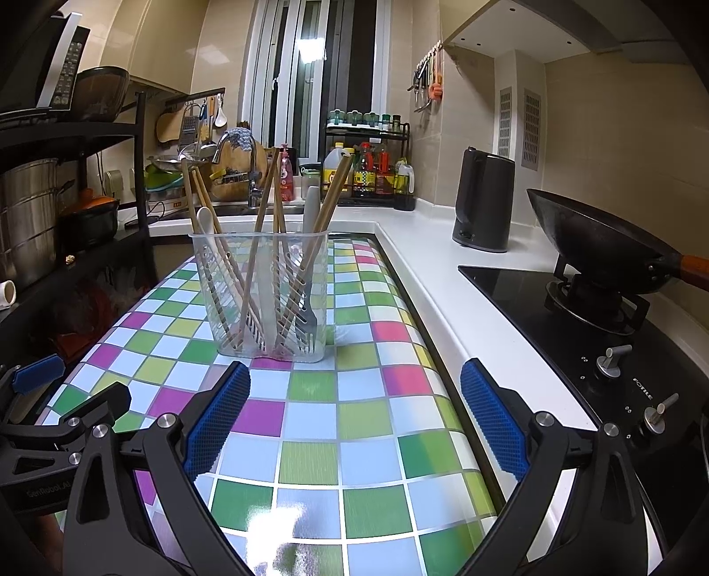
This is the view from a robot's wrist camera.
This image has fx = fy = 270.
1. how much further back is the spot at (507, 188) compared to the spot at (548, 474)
roughly 0.515 m
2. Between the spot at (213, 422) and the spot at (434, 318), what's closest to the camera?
the spot at (213, 422)
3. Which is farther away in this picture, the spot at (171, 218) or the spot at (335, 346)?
the spot at (171, 218)
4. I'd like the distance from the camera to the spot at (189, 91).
roughly 0.981 m
